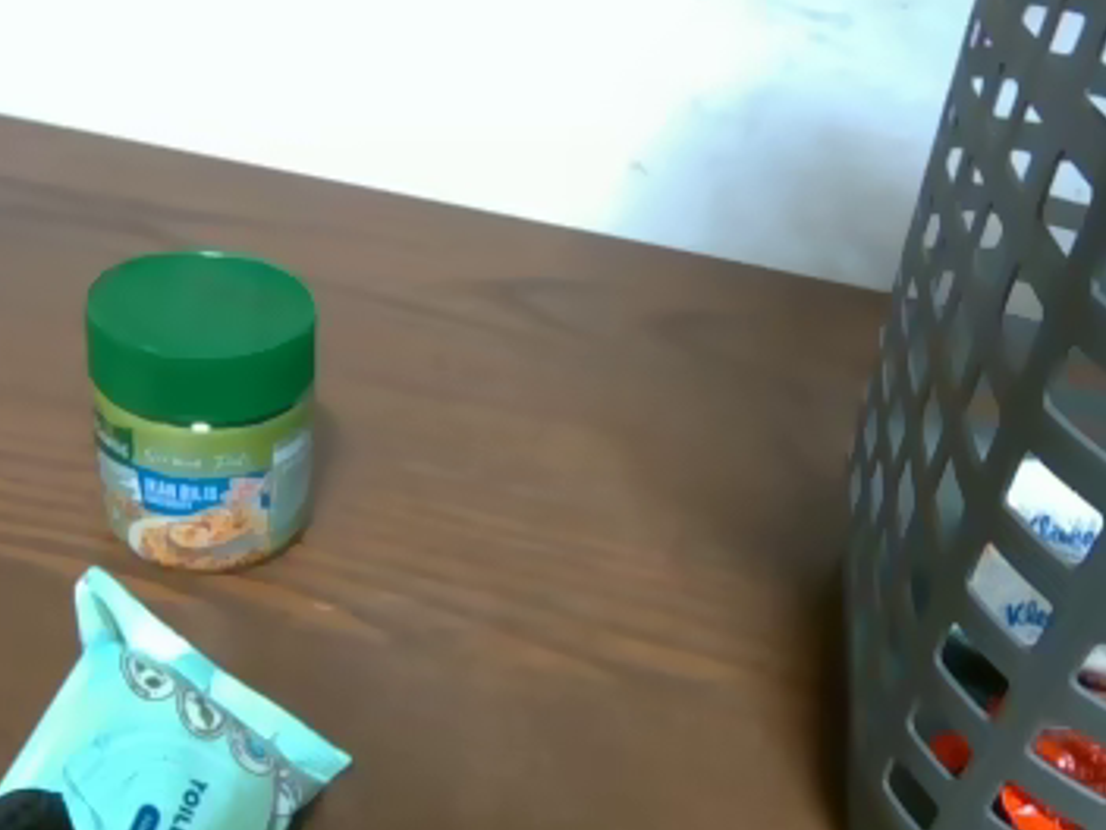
**Measure longest side of the green-lidded jar.**
9.9 cm end to end.

**width of the green-lidded jar?**
Approximately 6.1 cm.

**Out of the green-lidded jar and the teal wipes packet, which one is the farther away?**
Looks like the green-lidded jar.

**If you measured straight from the green-lidded jar at (x=199, y=315) to the teal wipes packet at (x=183, y=768) with a ruler, what would you get?**
I get 13.6 cm.

